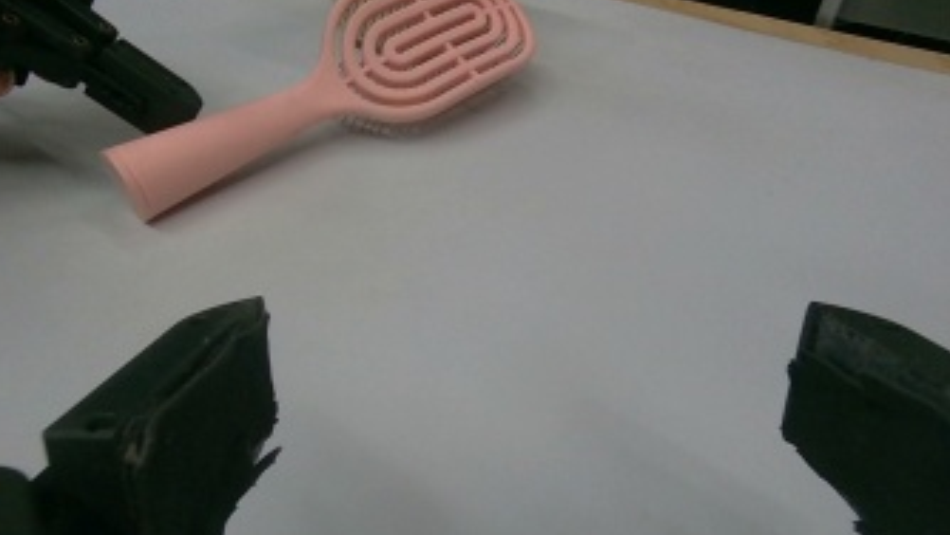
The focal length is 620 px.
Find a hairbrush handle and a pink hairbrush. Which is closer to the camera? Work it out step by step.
Hairbrush handle: at (174, 163), depth: about 24.5 cm
Pink hairbrush: at (428, 29), depth: about 29.8 cm
Comparison: 24.5 < 29.8
Closer: hairbrush handle
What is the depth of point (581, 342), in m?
0.204
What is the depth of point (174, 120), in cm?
26.3
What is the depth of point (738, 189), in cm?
27.0
